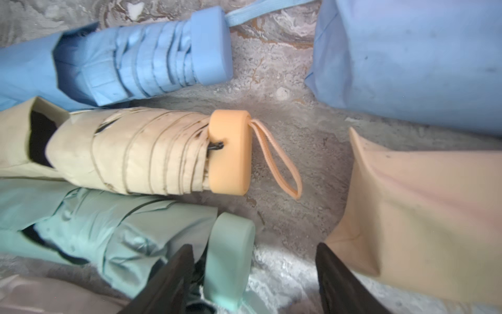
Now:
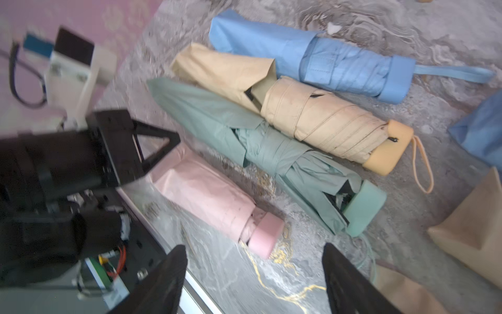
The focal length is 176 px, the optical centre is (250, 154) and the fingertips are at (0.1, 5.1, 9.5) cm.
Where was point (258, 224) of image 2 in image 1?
out of view
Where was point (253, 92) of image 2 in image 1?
[46, 153]
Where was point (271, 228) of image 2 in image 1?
out of view
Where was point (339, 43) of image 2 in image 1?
[113, 30]
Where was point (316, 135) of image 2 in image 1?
[132, 183]
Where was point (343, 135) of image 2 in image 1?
[156, 170]
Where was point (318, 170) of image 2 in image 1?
[128, 255]
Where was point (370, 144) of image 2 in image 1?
[193, 167]
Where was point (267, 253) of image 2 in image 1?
out of view
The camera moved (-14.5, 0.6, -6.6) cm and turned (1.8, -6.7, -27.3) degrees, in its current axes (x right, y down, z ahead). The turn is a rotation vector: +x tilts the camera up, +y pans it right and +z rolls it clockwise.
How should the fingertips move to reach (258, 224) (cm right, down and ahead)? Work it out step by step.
In image 1: out of view, so can't triangulate
Estimated depth ≈ 19.5 cm
Right of the camera ≈ 0.8 cm
Down from the camera ≈ 7.3 cm
From the fingertips = (right, down, depth) − fingertips = (0.8, 7.3, 19.5) − (0.1, 5.1, 9.5) = (0.7, 2.2, 10.0) cm
Would closing now pinch that exact spot? no
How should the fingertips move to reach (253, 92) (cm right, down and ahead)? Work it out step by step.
In image 1: (46, 153)
Lens distortion: small
Without the rotation = (46, 153) rotated by (-1.8, 6.7, 27.3) degrees = (108, 80)
Disparity in x = 108 − 253 = -145 px
Pixels from centre = 108 − 250 = -142 px
Depth = (focal length × move right − pixels from centre × move ahead) ÷ disparity = (176 × (-14.5) − (-142) × (-6.6)) ÷ (-145) = (-2552 − 937.2) ÷ (-145) = -3489.2 ÷ (-145) = 24.1 cm
Right of the camera ≈ 0.4 cm
Down from the camera ≈ -7.9 cm
From the fingertips = (right, down, depth) − fingertips = (0.4, -7.9, 24.1) − (0.1, 5.1, 9.5) = (0.3, -13.0, 14.6) cm
Would closing now pinch that exact spot? no
